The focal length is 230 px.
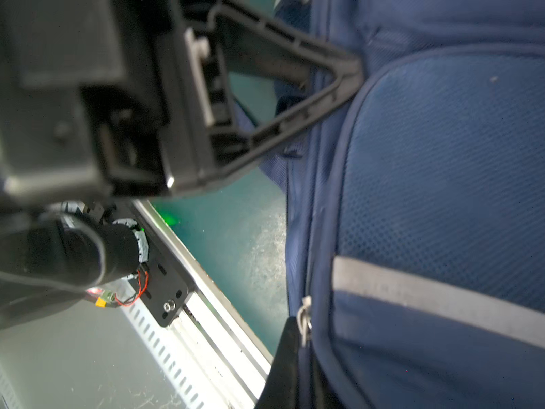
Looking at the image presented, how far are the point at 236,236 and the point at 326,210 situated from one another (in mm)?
178

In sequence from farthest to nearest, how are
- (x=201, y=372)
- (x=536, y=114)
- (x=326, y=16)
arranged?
1. (x=201, y=372)
2. (x=326, y=16)
3. (x=536, y=114)

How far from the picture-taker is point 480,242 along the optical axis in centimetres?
7.4

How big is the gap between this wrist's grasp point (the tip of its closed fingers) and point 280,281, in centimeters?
14.1

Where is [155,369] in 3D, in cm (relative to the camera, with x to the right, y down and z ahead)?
(-14.8, 19.8, 31.8)

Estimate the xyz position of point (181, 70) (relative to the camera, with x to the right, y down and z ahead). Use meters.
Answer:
(-0.031, -0.044, 0.082)

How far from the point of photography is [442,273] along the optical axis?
0.078 meters

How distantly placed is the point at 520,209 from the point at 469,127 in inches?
1.29

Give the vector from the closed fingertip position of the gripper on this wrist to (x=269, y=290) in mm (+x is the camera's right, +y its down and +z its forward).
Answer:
(-12, 35, 146)

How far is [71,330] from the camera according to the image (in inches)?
15.64

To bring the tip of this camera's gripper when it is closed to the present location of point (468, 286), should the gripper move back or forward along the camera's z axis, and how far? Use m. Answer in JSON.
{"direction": "back", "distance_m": 0.019}

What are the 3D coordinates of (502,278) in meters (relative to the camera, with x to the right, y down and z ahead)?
(0.082, 0.025, 0.073)

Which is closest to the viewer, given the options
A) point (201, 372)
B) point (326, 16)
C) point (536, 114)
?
point (536, 114)

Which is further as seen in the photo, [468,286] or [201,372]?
[201,372]

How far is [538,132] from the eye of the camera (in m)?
0.071

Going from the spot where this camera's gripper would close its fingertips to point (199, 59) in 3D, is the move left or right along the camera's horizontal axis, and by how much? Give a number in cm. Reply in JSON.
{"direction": "left", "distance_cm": 3.6}

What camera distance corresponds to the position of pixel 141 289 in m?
0.305

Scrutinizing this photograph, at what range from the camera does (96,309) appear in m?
0.368

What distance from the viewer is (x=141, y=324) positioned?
32.6 cm

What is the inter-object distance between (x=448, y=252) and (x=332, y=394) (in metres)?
0.060

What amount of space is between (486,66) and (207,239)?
265 mm

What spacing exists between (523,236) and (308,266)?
0.078m

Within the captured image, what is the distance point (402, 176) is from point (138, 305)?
1.175 feet

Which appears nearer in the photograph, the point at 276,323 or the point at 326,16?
the point at 326,16

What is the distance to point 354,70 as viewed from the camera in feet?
0.306

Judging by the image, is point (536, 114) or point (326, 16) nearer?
point (536, 114)

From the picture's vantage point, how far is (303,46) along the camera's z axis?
0.305ft
